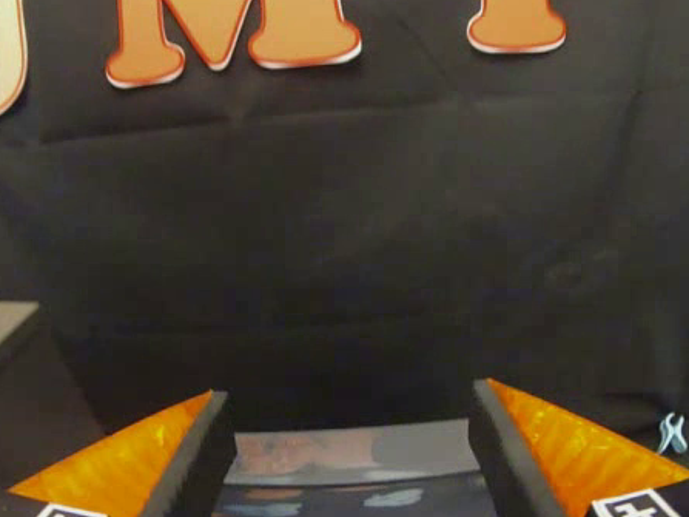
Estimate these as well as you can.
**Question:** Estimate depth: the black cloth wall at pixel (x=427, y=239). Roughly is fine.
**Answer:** approximately 78 centimetres

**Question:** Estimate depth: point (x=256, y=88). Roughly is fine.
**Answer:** approximately 66 centimetres

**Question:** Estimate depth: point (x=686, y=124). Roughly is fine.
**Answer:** approximately 70 centimetres

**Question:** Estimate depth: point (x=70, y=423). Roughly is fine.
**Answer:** approximately 37 centimetres

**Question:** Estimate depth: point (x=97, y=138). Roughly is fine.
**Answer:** approximately 68 centimetres

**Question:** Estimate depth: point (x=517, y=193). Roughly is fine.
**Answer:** approximately 75 centimetres

